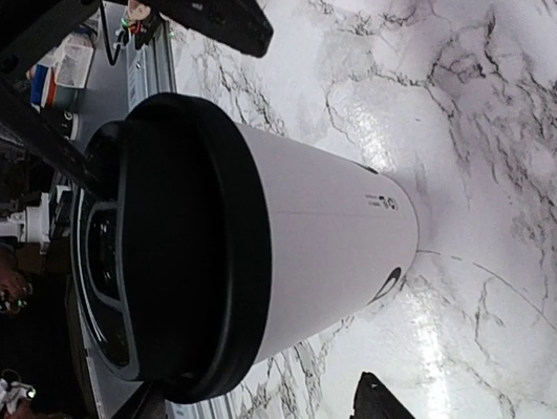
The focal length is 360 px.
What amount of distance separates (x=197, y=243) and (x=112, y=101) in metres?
0.513

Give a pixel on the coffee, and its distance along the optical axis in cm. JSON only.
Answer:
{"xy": [318, 226], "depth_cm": 9.0}

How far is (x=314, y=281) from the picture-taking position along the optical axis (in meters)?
0.088

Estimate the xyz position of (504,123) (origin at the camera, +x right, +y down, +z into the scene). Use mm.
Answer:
(91, -34, 123)

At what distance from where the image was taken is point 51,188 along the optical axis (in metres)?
0.831

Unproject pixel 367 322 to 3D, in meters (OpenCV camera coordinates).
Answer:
(0.045, 0.056, 0.170)

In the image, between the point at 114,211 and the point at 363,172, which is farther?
the point at 363,172

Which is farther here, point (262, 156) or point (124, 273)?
point (262, 156)

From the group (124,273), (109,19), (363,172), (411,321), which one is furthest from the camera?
(109,19)

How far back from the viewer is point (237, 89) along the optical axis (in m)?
0.254

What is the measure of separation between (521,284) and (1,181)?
10.693ft

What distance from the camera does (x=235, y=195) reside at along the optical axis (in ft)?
0.239

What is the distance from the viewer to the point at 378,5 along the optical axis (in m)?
0.166

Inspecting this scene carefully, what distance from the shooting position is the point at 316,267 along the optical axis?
0.291ft

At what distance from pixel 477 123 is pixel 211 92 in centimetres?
20.9

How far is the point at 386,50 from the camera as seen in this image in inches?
6.45

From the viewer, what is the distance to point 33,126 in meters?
0.067

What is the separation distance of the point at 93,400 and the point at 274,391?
27.81 inches
